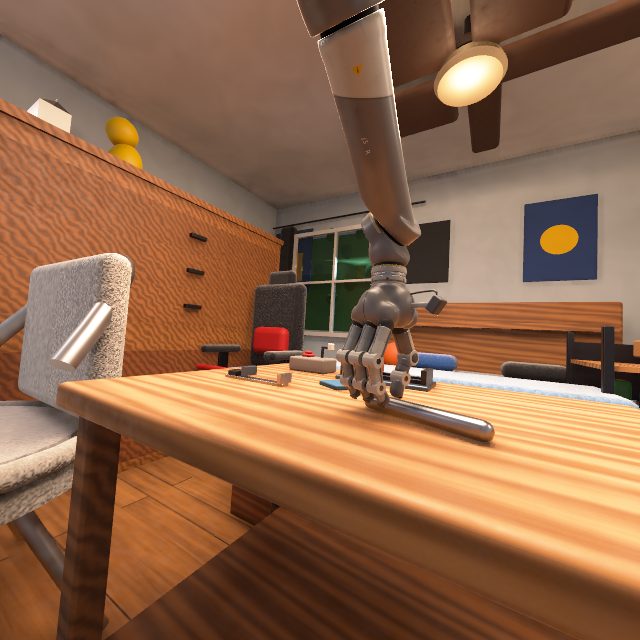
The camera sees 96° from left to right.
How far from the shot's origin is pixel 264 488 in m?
0.292

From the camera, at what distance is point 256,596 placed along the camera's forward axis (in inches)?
27.75

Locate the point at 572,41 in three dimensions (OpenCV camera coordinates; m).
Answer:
(1.226, -1.352, 1.404)

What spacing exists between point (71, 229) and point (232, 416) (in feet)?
5.699

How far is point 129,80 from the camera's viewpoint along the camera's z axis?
7.016 ft

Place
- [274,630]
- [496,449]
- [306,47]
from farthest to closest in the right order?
[306,47] > [274,630] > [496,449]

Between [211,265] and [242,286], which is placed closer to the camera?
[211,265]

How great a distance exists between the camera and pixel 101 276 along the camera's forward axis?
0.847m

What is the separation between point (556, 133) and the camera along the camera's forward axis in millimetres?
2409

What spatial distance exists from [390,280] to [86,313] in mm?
905

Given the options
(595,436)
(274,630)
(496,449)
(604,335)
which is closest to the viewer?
(496,449)

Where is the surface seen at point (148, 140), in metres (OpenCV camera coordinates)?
(-1.570, -1.643, 2.647)

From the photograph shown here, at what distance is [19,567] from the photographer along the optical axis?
1048 millimetres

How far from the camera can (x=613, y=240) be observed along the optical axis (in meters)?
2.347

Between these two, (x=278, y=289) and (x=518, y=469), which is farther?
(x=278, y=289)

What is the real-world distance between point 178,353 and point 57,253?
88.7 cm

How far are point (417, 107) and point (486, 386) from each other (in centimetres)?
178.4

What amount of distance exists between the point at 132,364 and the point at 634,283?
12.152 ft

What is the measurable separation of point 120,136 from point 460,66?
84.76 inches

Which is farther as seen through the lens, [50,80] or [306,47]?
[50,80]

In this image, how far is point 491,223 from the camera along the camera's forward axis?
2801 millimetres

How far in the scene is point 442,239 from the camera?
300.2 centimetres

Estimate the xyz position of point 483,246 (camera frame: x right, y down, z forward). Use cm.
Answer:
(159.5, -71.7, 282.1)
